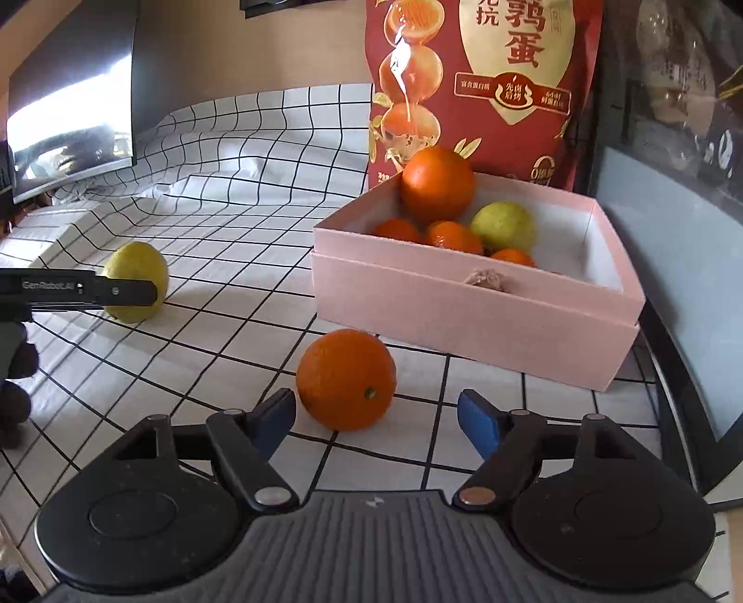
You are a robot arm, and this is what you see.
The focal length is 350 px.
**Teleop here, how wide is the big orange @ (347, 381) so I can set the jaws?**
Best guess: 1.5in.

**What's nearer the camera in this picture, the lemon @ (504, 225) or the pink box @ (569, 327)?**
The nearer one is the pink box.

